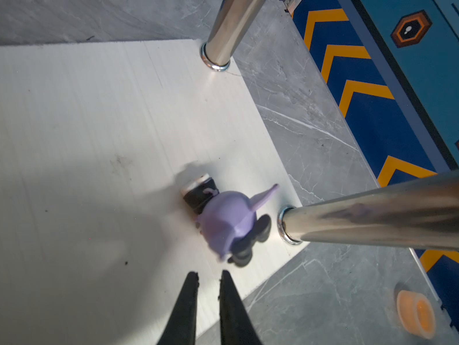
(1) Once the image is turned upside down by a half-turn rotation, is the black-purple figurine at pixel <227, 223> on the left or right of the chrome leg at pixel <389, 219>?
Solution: right
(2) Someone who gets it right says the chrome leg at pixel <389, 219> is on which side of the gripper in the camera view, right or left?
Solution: right
